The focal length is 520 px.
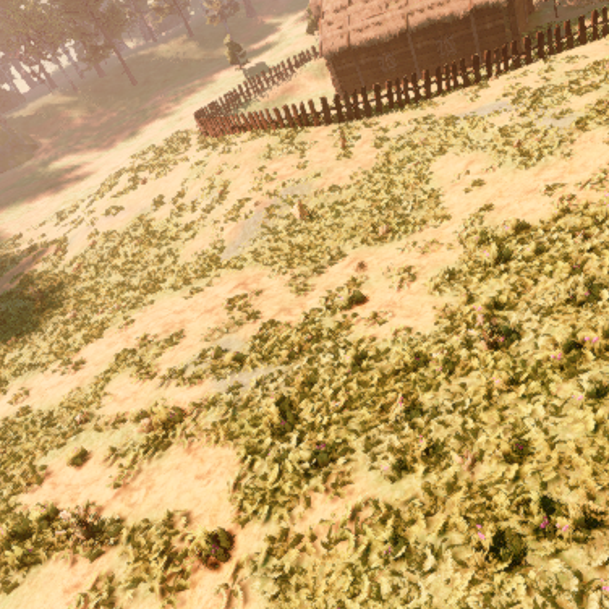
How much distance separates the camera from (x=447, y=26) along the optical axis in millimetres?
31500

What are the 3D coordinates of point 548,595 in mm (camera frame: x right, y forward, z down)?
(2677, 5348, 3185)

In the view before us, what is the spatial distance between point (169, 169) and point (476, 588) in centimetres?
2646

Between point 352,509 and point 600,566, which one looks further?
point 352,509

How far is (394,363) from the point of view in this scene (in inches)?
430

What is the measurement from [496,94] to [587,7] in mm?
17580

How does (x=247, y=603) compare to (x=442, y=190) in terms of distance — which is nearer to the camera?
(x=247, y=603)

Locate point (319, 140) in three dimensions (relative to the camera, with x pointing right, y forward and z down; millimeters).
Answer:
(836, 24509, -7638)

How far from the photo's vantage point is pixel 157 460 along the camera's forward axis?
11853mm

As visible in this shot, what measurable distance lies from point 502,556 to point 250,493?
16.1 ft

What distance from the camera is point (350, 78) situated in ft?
119

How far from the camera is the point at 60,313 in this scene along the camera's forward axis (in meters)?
22.0

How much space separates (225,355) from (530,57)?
820 inches

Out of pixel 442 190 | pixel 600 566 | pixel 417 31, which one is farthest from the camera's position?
pixel 417 31

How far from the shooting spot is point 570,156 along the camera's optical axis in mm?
15889

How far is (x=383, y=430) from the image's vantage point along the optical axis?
9.30 m

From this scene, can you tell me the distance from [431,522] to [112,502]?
24.3ft

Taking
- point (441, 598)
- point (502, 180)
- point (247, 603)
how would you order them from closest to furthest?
point (441, 598) → point (247, 603) → point (502, 180)

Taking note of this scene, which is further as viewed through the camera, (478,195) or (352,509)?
(478,195)

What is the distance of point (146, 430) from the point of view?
12.9 m

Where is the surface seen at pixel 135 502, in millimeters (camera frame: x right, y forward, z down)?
(-3466, 11023, 4151)

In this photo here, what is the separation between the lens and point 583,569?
539 cm

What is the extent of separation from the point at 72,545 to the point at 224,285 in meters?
9.87
